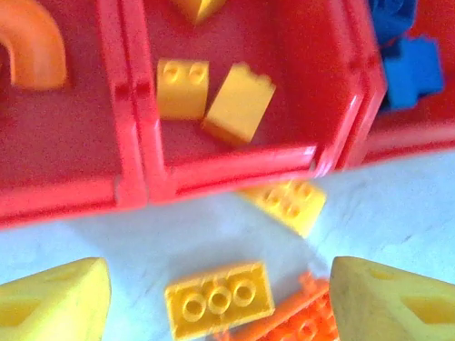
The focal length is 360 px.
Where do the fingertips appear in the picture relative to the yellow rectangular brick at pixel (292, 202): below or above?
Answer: below
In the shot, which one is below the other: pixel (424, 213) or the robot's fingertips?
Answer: the robot's fingertips
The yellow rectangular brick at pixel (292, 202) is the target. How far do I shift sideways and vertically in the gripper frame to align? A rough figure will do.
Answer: 2 inches right; 3 inches down
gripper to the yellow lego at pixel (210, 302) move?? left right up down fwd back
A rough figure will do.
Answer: 0 inches left; 4 inches down; 3 inches forward
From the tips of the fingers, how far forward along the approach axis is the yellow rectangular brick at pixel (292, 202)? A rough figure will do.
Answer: 5 inches
